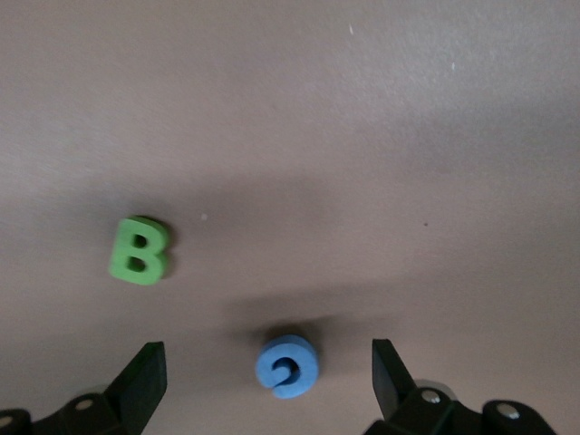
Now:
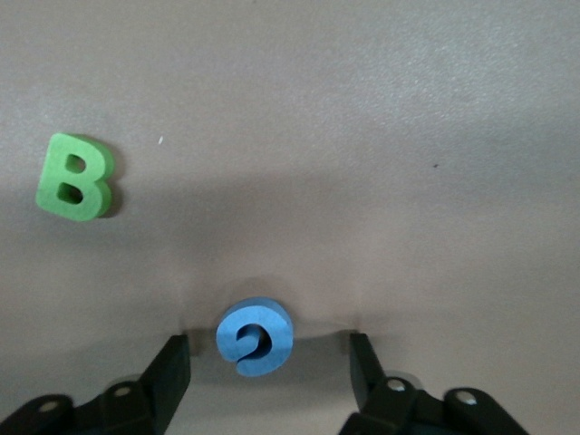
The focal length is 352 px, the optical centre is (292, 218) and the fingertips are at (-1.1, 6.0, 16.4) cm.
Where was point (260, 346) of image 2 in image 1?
[291, 375]
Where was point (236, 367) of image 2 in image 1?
[273, 391]
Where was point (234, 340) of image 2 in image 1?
[270, 370]
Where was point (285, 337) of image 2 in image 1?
[311, 367]
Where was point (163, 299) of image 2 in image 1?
[211, 340]
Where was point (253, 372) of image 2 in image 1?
[287, 394]
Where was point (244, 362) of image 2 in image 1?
[279, 388]
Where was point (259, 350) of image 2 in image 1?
[291, 377]
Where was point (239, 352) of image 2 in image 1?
[275, 380]
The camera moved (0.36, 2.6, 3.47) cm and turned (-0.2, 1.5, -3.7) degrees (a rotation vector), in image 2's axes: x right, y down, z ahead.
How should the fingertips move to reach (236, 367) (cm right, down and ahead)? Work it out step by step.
Same point in image 1: (273, 391)
Lens distortion: small
With the camera's turn undone = (273, 391) rotated by (0.2, -1.5, 3.7) degrees = (253, 388)
Disparity in y = 388 − 367 = 21 px
Pixels from centre = 388 − 218 = 170 px
Depth = (focal length × move down − pixels from centre × move ahead) ÷ disparity = (352 × 2.6 − 170 × 3.47) ÷ 21 = (915.2 − 589.9) ÷ 21 = 325.3 ÷ 21 = 15.5 cm
Right of the camera = (x − centre x) × depth ÷ focal length = (236 − 292) × 15.5 ÷ 352 = -2.5 cm
Down from the camera = (y − centre y) × depth ÷ focal length = (367 − 218) × 15.5 ÷ 352 = 6.6 cm
From the fingertips = (right, down, depth) − fingertips = (-2.5, 6.6, 15.5) − (-1.1, 6.0, 16.4) = (-1.4, 0.6, -0.9) cm
Between the fingers? yes
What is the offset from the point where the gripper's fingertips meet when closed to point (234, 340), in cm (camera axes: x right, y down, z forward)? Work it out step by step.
Same point in image 1: (270, 370)
Lens distortion: small
With the camera's turn undone = (270, 370) rotated by (0.2, -1.5, 3.7) degrees = (251, 367)
Disparity in y = 367 − 340 = 27 px
Pixels from centre = 367 − 218 = 149 px
Depth = (focal length × move down − pixels from centre × move ahead) ÷ disparity = (352 × 2.6 − 149 × 3.47) ÷ 27 = (915.2 − 517.03) ÷ 27 = 398.17 ÷ 27 = 14.7 cm
Right of the camera = (x − centre x) × depth ÷ focal length = (234 − 292) × 14.7 ÷ 352 = -2.4 cm
Down from the camera = (y − centre y) × depth ÷ focal length = (340 − 218) × 14.7 ÷ 352 = 5.1 cm
From the fingertips = (right, down, depth) − fingertips = (-2.4, 5.1, 14.7) − (-1.1, 6.0, 16.4) = (-1.3, -0.9, -1.7) cm
Between the fingers? maybe
